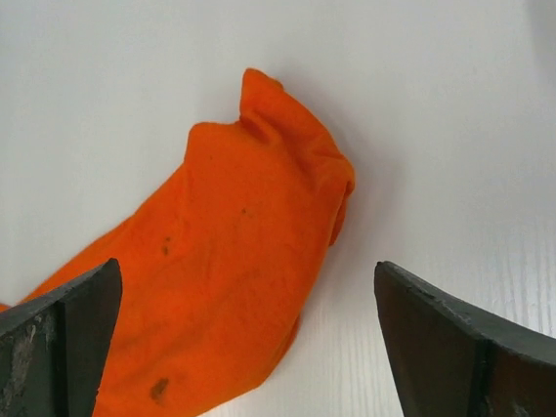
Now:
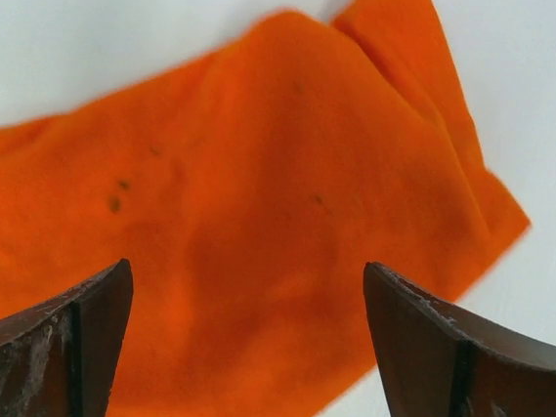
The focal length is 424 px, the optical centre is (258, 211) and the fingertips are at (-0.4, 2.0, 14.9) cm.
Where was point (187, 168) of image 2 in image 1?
[189, 219]
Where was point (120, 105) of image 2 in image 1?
[156, 199]
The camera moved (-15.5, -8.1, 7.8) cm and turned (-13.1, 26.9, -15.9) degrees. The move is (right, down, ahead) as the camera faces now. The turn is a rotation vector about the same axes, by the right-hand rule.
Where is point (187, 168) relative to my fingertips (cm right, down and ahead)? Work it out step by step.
In image 1: (189, 219)
Lens distortion: small
Without the rotation = (189, 219) rotated by (13.1, -26.9, 15.9) degrees = (-40, 53)
Parallax in x = -40 − 187 = -227 px
Pixels from centre = -40 − 258 = -298 px
Depth = (focal length × move right − pixels from centre × move ahead) / parallax = (424 × (-15.5) − (-298) × 7.8) / (-227) = (-6572 − (-2324.4)) / (-227) = -4247.6 / (-227) = 18.7 cm
Right of the camera = (x − centre x) × depth / focal length = (187 − 258) × 18.7 / 424 = -3.1 cm
Down from the camera = (y − centre y) × depth / focal length = (168 − 211) × 18.7 / 424 = -1.9 cm
From the fingertips = (right, down, depth) − fingertips = (-3.1, -1.9, 18.7) − (-0.4, 2.0, 14.9) = (-2.7, -3.9, 3.8) cm
Would closing now pinch that exact spot? no
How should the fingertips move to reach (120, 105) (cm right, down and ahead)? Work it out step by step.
In image 1: (156, 199)
Lens distortion: small
Without the rotation = (156, 199) rotated by (13.1, -26.9, 15.9) degrees = (-86, 10)
Parallax in x = -86 − 120 = -206 px
Pixels from centre = -86 − 258 = -344 px
Depth = (focal length × move right − pixels from centre × move ahead) / parallax = (424 × (-15.5) − (-344) × 7.8) / (-206) = (-6572 − (-2683.2)) / (-206) = -3888.8 / (-206) = 18.9 cm
Right of the camera = (x − centre x) × depth / focal length = (120 − 258) × 18.9 / 424 = -6.2 cm
Down from the camera = (y − centre y) × depth / focal length = (105 − 211) × 18.9 / 424 = -4.7 cm
From the fingertips = (right, down, depth) − fingertips = (-6.2, -4.7, 18.9) − (-0.4, 2.0, 14.9) = (-5.8, -6.7, 4.0) cm
Would closing now pinch that exact spot? no
